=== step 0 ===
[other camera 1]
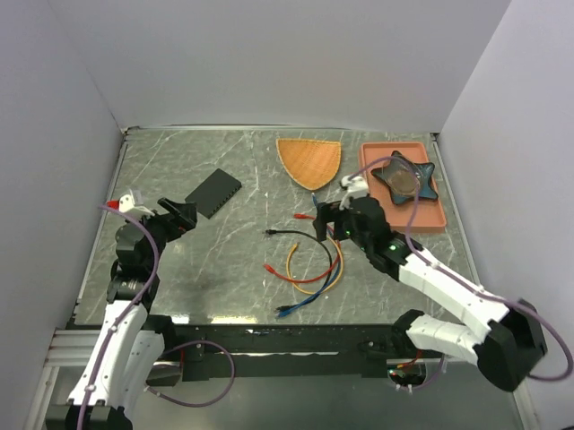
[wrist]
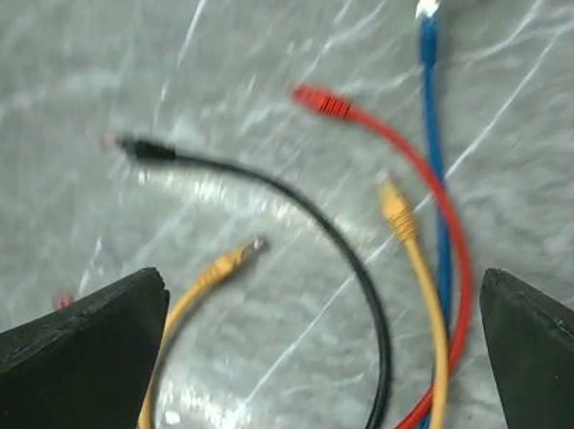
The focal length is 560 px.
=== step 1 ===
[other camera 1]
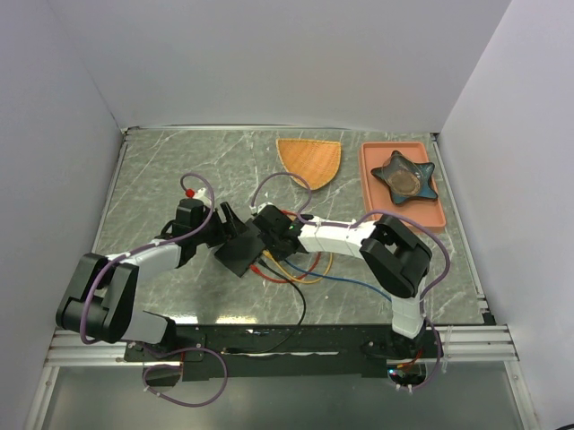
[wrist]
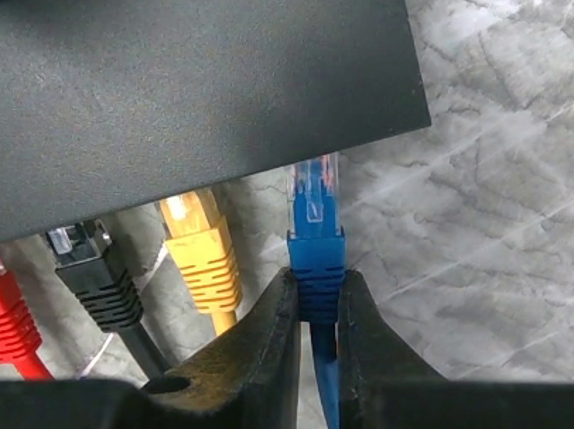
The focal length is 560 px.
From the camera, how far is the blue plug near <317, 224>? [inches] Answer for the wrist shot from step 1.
5.0 inches.
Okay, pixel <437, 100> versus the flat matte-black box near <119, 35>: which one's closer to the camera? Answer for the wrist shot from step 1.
The flat matte-black box near <119, 35>.
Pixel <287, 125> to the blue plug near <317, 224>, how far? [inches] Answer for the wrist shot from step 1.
1.1 inches.
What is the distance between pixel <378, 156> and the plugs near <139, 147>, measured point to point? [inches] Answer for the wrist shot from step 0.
5.5 inches.
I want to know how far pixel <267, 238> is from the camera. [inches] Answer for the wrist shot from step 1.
5.8 inches.
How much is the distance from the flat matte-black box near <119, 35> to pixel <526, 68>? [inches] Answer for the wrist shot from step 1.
3.5 inches.
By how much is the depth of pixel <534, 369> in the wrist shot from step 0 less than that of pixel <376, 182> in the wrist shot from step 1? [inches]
1.4 inches.
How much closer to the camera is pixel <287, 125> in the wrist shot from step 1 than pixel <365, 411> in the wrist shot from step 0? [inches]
7.1 inches.
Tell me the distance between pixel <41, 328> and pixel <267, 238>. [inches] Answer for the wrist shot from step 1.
2.8 inches.
